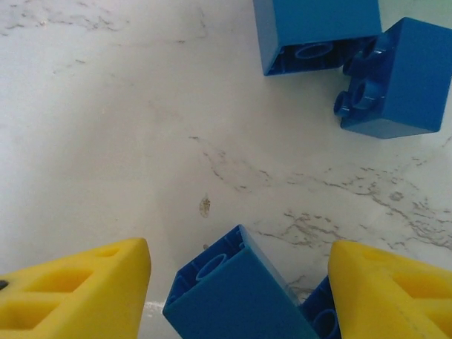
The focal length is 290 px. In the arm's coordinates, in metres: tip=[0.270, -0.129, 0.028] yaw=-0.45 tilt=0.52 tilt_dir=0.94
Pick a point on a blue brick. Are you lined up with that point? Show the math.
Blue brick: pixel (231, 299)
Where the gripper would land: (239, 253)
Gap right in the picture ≈ -0.004 m
Gap up in the picture ≈ -0.011 m
Picture right, in the arm's axes = (cos(yaw), sin(yaw)) = (cos(-0.45), sin(-0.45)) = (0.900, -0.435)
Picture up, in the arm's axes = (-sin(yaw), cos(yaw)) = (0.435, 0.900)
Move = gap right × picture right + gap up × picture up = -0.004 × (0.900, -0.435) + (-0.011) × (0.435, 0.900) = (-0.008, -0.008) m
Target = tip + move = (0.270, -0.129) + (-0.008, -0.008) = (0.262, -0.137) m
Distance to move = √((-0.008)² + (-0.008)²) = 0.011 m
Lined up (within 0.02 m)? 0.011 < 0.02, so yes
